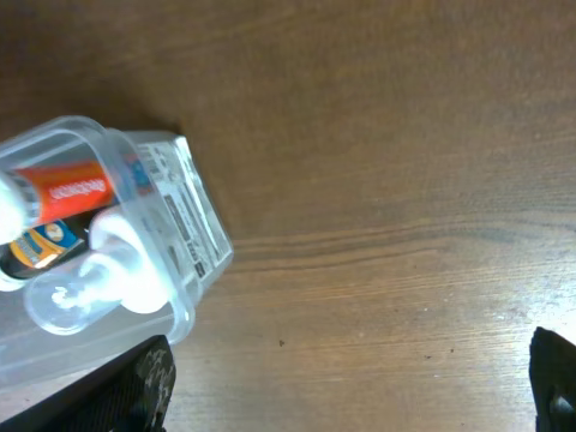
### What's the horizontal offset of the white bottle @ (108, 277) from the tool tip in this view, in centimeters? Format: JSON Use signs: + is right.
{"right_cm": -11.2}

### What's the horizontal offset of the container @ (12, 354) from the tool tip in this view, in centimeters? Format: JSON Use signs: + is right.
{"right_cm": -31.4}

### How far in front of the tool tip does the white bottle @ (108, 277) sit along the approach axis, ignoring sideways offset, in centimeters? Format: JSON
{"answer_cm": 8.7}

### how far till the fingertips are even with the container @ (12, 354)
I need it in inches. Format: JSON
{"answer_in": 8.2}

